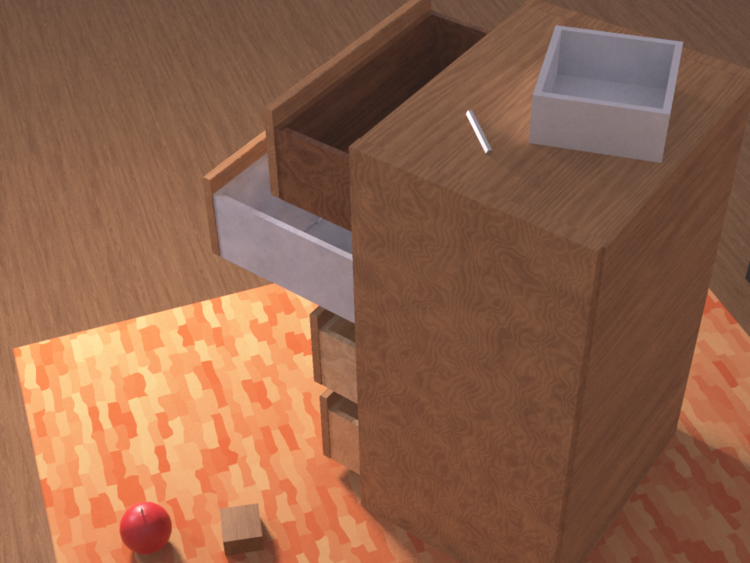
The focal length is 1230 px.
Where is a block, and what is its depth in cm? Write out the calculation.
Pixel: (241, 529)
Edges: (238, 506), (244, 552)
Size in the image = sqrt((244 - 238)^2 + (552 - 506)^2) = 46 px
Actual size ≈ 6.1 cm
Distance = focal length * actual size / size in the image = 1230 * 6.1 / 46 = 163.1 cm
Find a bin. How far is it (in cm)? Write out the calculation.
Pixel: (609, 80)
Edges: (537, 82), (672, 102)
Size in the image = sqrt((672 - 537)^2 + (102 - 82)^2) = 136 px
Actual size ≈ 13.4 cm
Distance = focal length * actual size / size in the image = 1230 * 13.4 / 136 = 121.2 cm
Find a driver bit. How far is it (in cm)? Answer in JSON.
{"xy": [480, 133], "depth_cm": 125.9}
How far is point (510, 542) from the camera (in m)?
1.489
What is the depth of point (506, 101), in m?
1.314
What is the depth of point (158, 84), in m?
3.923
